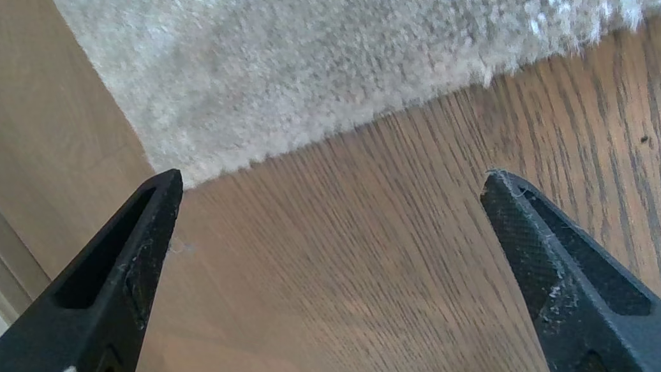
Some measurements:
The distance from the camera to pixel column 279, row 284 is 31.0 cm.
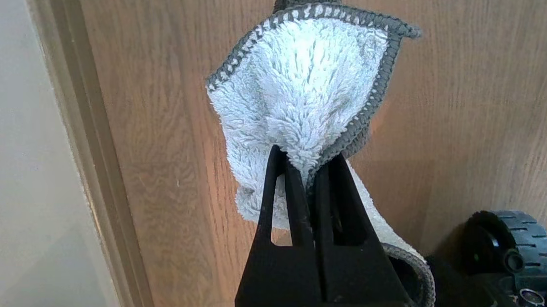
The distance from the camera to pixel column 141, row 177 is 51.8 cm.
